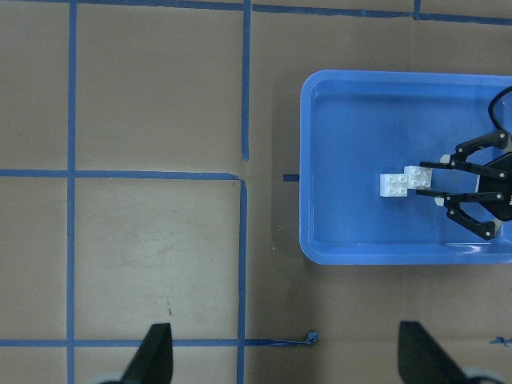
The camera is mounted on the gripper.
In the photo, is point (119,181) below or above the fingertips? above
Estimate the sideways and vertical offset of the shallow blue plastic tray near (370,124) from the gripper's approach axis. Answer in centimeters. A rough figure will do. right: 15; up: 11
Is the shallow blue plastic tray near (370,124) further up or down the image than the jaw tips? up
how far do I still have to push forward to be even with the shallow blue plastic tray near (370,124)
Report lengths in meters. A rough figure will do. 0.39
